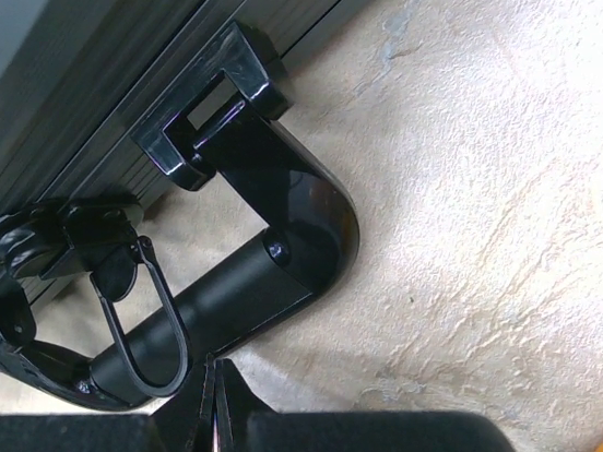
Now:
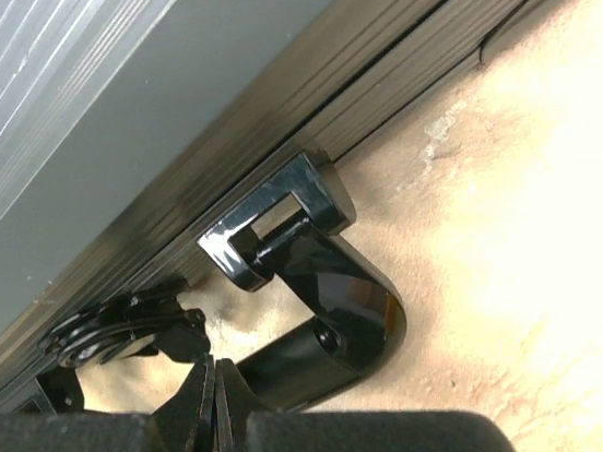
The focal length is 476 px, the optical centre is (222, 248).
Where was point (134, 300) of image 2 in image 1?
[73, 208]
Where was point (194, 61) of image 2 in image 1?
out of view
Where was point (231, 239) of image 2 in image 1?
[166, 131]
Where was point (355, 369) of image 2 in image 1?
[310, 285]
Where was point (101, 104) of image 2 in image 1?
out of view
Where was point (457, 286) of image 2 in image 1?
[416, 194]
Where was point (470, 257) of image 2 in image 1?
[429, 161]
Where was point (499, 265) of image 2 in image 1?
[459, 168]
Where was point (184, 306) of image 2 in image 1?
[142, 237]
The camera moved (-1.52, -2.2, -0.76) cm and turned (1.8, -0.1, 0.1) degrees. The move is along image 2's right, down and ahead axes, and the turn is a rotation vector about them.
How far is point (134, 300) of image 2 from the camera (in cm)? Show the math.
Match in image 1: (73, 208)
Lens distortion: small
With the camera's turn undone = (73, 208) rotated by (-1.8, 0.1, -0.1) degrees = (74, 223)
Disparity in y = 223 − 300 = -77 px
Pixels from centre = 223 − 248 = -25 px
Depth = (focal length × move down − pixels from centre × move ahead) / disparity = (476 × (-2.2) − (-25) × (-0.76)) / (-77) = (-1047.2 − 19) / (-77) = -1066.2 / (-77) = 13.8 cm
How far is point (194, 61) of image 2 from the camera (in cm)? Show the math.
Match in image 1: out of view, so can't triangulate
Depth ≈ 6.7 cm
